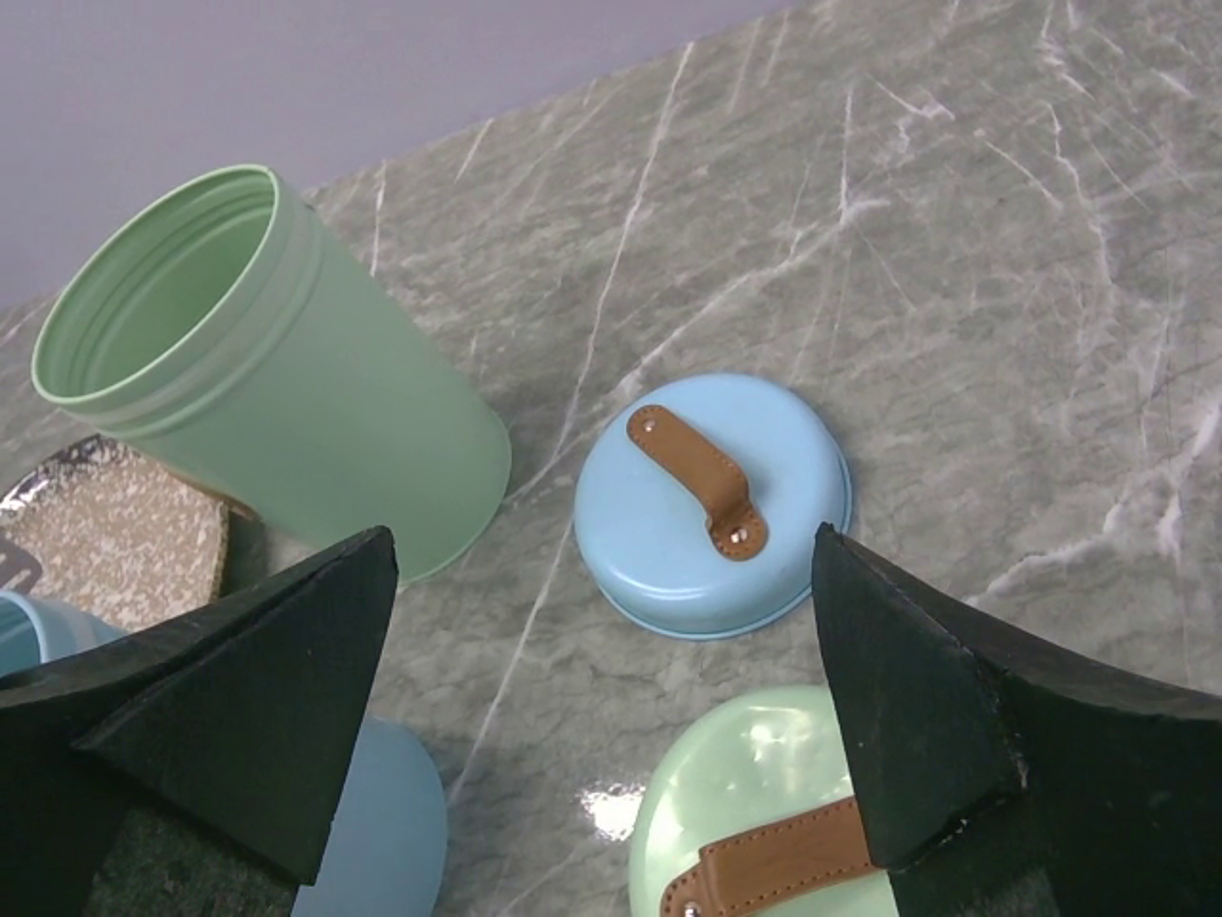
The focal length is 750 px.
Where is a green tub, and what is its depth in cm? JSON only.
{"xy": [270, 365], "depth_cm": 24.4}
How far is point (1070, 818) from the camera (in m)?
0.06
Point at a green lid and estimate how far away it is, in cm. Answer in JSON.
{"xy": [802, 824], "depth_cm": 20.4}
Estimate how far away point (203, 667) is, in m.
0.08
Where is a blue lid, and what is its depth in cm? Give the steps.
Location: (711, 505)
Endpoints: (588, 569), (836, 445)
Size in pixels = √((836 − 588)² + (569 − 445)²) = 277 px
Actual size ≈ 10.4 cm
Depth = focal length × actual size ÷ size in pixels = 750 × 10.4 ÷ 277 = 28.2 cm
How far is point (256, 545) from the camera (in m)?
0.40
